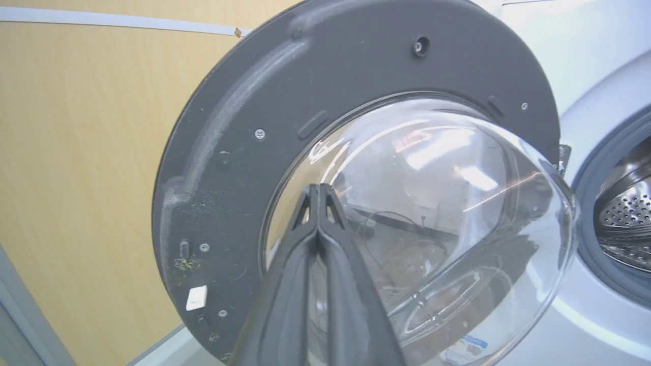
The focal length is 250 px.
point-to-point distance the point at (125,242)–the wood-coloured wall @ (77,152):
19.9 centimetres.
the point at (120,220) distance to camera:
47.8 centimetres.
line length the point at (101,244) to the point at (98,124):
23.2 centimetres.
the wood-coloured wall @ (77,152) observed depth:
39.9 centimetres.
